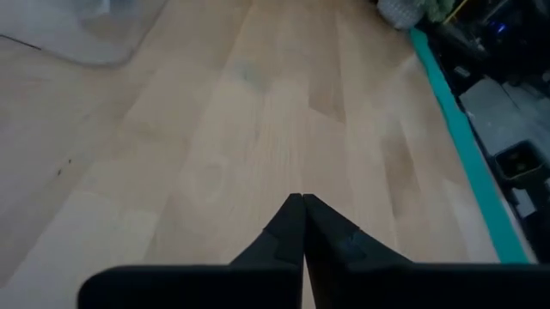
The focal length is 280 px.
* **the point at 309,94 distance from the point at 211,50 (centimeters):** 11
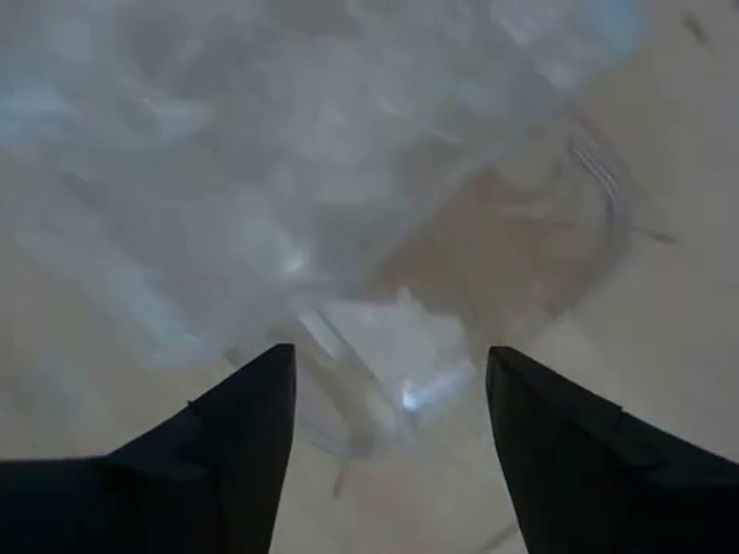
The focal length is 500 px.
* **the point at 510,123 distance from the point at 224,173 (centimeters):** 10
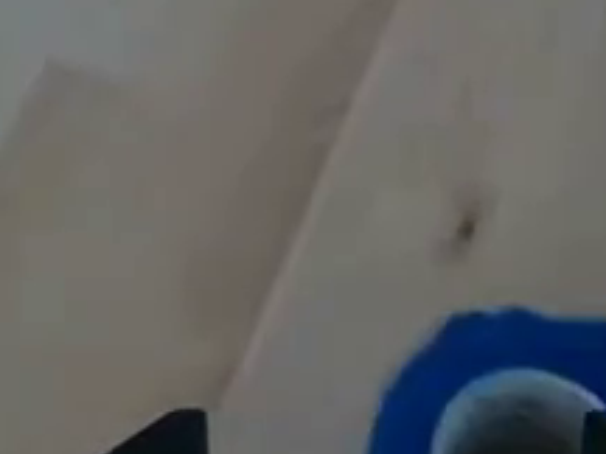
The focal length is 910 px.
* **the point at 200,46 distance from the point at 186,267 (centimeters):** 6
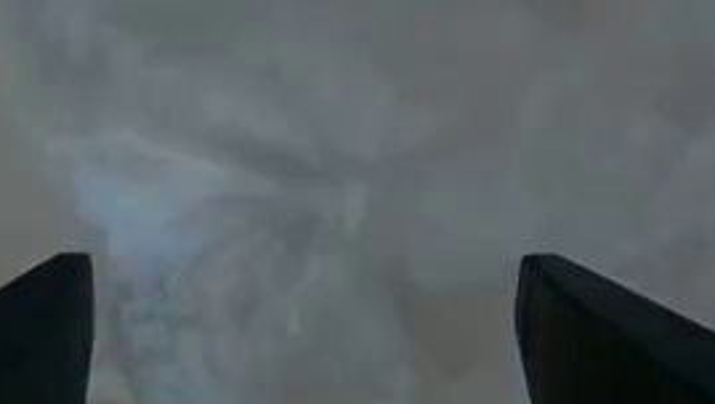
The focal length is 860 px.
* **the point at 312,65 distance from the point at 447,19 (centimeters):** 3
